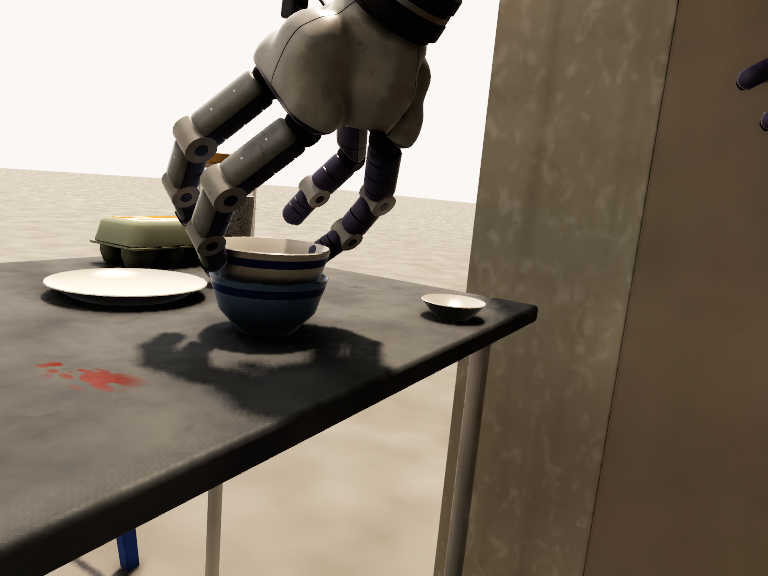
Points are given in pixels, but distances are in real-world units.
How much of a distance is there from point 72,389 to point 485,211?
0.782 m

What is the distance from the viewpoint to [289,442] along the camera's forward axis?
0.385 m

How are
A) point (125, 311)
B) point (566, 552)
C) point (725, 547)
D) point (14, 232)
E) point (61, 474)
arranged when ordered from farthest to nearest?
point (14, 232), point (566, 552), point (725, 547), point (125, 311), point (61, 474)

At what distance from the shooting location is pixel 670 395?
0.915 m

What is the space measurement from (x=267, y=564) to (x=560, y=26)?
1.255m

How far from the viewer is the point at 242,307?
0.537 metres

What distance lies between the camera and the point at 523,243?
3.315 feet

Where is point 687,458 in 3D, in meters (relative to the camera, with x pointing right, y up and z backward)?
(0.473, -0.266, -0.912)

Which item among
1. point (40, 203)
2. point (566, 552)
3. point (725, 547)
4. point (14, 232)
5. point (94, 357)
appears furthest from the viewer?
point (40, 203)

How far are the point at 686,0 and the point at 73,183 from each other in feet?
67.598

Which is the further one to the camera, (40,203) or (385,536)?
(40,203)

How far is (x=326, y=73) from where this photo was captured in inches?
16.73

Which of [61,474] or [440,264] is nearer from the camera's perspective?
[61,474]

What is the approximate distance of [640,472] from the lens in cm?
95.0

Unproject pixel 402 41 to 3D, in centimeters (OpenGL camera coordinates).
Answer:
(1.4, 18.2, -43.2)

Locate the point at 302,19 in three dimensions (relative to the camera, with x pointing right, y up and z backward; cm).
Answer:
(-5.9, 19.3, -42.0)

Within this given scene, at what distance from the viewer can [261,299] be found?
53.1 cm

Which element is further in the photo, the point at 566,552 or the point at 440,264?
the point at 440,264

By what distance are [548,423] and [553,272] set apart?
26.5 cm

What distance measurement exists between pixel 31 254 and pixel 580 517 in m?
5.358

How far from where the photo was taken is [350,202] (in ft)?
76.556

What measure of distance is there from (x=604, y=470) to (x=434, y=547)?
63.6 centimetres

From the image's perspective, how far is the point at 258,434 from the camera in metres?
0.358
